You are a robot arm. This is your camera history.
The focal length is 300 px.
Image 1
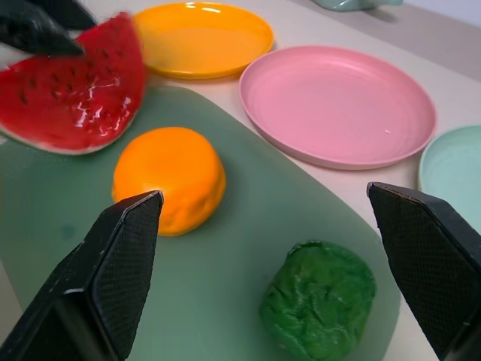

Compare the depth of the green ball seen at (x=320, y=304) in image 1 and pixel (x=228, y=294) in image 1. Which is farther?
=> pixel (x=228, y=294) in image 1
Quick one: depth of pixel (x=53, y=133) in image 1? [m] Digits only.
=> 0.218
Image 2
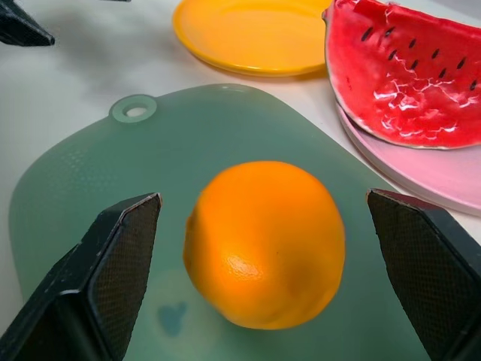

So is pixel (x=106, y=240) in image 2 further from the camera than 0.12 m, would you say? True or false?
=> False
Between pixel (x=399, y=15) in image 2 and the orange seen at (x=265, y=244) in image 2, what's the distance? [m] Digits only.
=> 0.172
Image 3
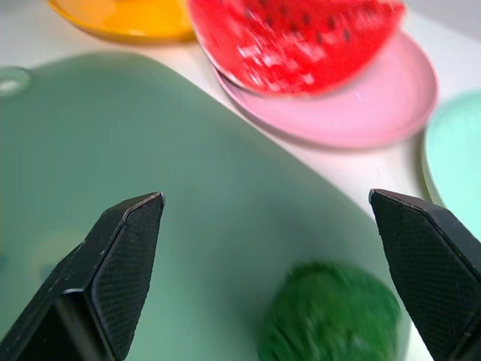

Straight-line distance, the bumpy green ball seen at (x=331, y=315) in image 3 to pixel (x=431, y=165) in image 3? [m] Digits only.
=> 0.158
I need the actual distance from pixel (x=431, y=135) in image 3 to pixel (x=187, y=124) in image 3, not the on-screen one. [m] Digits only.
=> 0.186
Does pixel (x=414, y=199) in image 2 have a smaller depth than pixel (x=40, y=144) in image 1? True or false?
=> True
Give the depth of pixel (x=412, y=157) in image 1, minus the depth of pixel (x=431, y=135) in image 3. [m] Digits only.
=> 0.044
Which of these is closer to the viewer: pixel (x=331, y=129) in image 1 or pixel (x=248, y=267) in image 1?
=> pixel (x=248, y=267) in image 1
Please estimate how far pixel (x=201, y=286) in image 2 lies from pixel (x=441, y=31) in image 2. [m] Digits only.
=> 0.205
